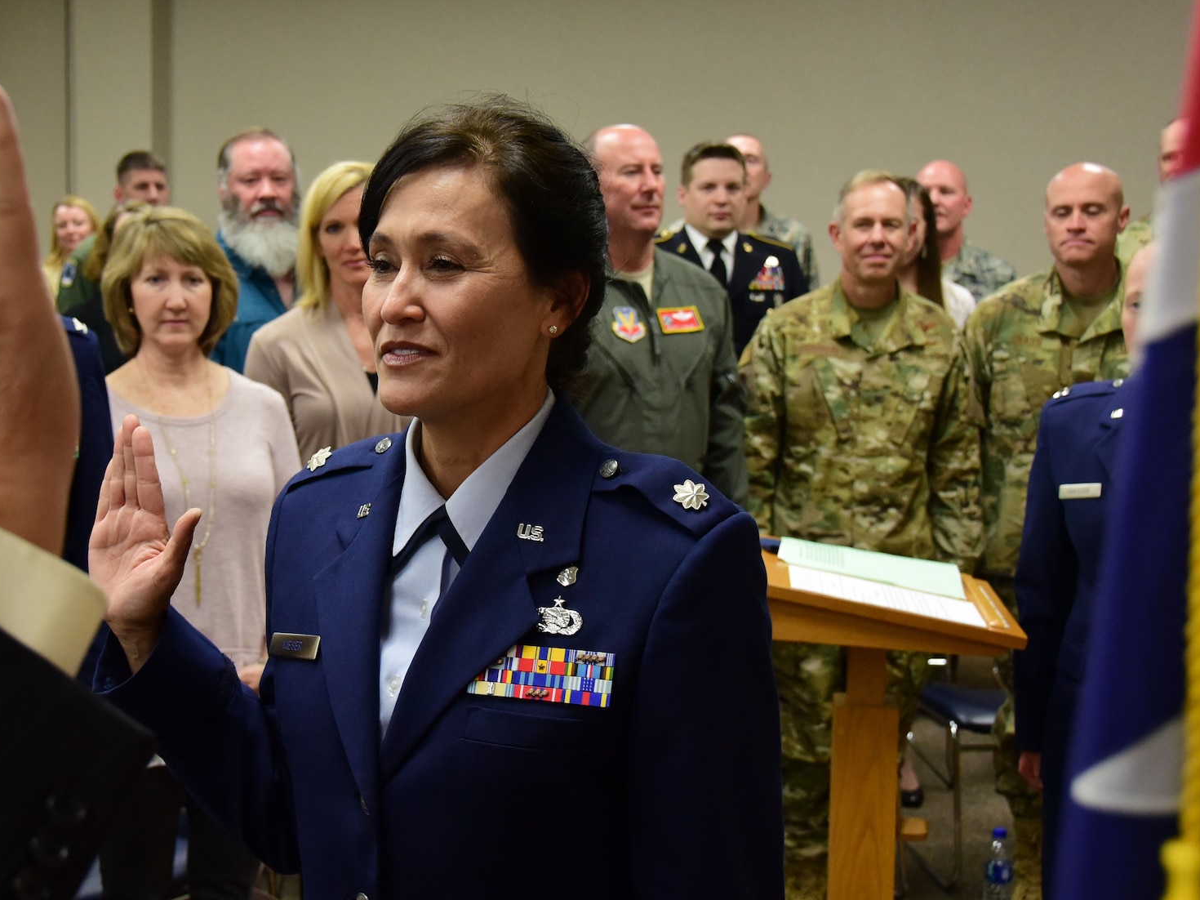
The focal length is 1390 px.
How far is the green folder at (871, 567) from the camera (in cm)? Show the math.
Endpoints: (778, 545), (963, 583)
Physical size ≈ 38.9 cm
Size in the image = √((963 − 778)² + (583 − 545)²) = 189 px
Depth = focal length × physical size ÷ size in the image = 1390 × 38.9 ÷ 189 = 286.1 cm
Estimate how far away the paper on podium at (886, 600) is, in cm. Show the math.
Endpoints: (789, 576), (980, 615)
Physical size ≈ 36.8 cm
Size in the image = √((980 − 789)² + (615 − 576)²) = 195 px
Depth = focal length × physical size ÷ size in the image = 1390 × 36.8 ÷ 195 = 262.3 cm
